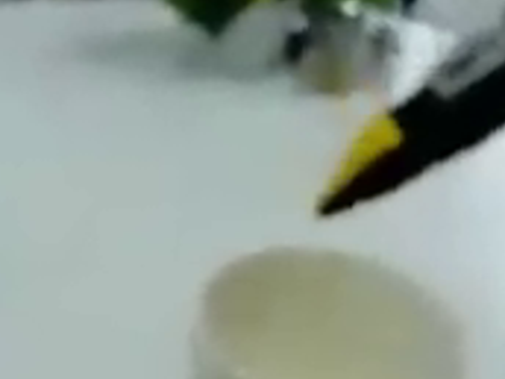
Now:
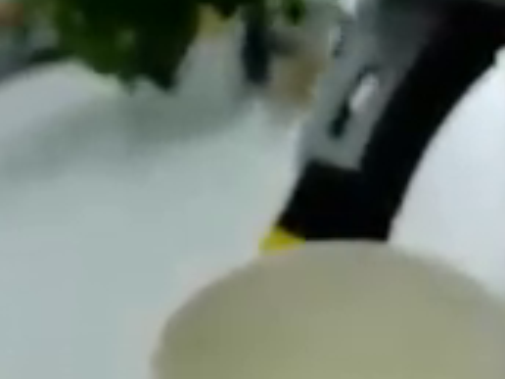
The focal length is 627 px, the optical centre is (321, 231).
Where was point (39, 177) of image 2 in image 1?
[92, 62]
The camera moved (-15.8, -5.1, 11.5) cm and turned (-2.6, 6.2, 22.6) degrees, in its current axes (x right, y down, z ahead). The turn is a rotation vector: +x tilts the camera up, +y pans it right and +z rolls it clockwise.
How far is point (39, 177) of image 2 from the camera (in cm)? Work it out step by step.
In image 1: (92, 62)
Lens distortion: too large to triangulate
Estimated depth: about 61.6 cm
